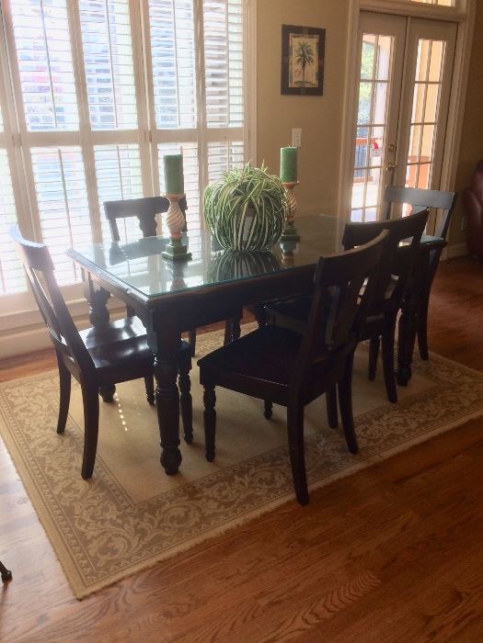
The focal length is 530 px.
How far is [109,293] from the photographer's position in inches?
89.9

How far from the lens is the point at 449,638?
1.37 meters

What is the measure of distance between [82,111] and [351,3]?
2113mm

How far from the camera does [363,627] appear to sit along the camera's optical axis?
1.41 meters

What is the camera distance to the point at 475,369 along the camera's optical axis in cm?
283

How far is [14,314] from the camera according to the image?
303 cm

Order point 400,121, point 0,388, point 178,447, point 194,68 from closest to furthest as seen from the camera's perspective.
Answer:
point 178,447 → point 0,388 → point 194,68 → point 400,121

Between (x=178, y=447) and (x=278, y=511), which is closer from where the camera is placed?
(x=278, y=511)

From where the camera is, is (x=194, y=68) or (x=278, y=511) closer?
(x=278, y=511)

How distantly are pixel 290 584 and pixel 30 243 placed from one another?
1313 mm

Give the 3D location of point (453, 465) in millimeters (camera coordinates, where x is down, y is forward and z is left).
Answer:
(565, 2064, -830)

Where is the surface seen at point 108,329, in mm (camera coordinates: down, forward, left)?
(33, 2215, 561)

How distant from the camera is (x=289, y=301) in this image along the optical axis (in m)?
2.48

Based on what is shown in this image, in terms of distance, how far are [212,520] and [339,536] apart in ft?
1.40

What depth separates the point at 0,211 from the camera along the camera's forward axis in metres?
2.84

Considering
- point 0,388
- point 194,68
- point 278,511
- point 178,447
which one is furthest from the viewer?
point 194,68

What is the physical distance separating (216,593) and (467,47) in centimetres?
467

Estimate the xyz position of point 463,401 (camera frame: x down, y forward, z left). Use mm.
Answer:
(384, 2514, -1059)

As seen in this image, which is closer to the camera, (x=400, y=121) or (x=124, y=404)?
(x=124, y=404)

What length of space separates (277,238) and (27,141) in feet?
5.19

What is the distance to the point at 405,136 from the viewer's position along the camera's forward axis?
4434 mm

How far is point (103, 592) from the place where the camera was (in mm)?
1514

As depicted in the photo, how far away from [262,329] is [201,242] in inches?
21.0
